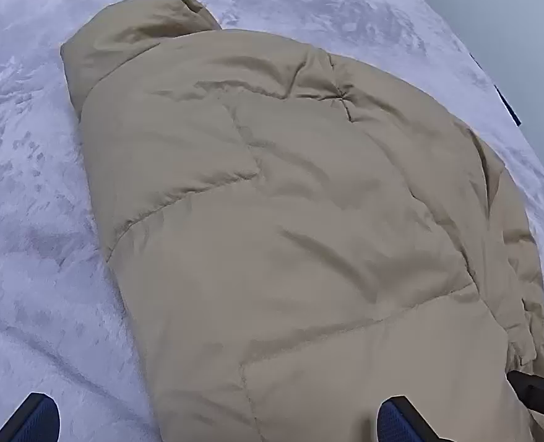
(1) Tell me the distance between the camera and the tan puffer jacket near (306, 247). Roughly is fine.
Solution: 6 in
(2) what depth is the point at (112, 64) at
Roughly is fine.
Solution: 8 in
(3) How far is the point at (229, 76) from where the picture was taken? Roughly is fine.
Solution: 8 in
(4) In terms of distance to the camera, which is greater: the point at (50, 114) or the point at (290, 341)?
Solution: The point at (50, 114)
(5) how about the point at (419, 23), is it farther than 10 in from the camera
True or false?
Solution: True
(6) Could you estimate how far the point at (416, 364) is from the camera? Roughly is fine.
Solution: 6 in
